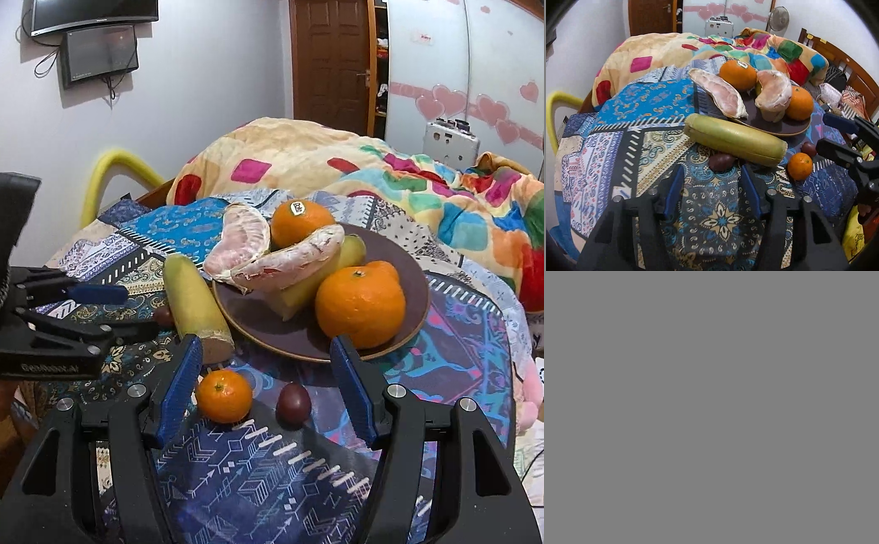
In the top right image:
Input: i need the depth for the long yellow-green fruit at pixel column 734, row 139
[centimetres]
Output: 12.6
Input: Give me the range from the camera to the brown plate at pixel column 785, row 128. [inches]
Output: 6.5
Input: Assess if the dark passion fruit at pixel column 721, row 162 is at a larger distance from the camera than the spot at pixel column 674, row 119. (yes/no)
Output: no
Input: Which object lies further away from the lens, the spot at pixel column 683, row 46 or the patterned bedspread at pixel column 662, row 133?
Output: spot at pixel column 683, row 46
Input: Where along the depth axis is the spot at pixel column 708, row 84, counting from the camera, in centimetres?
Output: 17.2
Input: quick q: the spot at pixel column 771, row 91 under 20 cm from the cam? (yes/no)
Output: yes
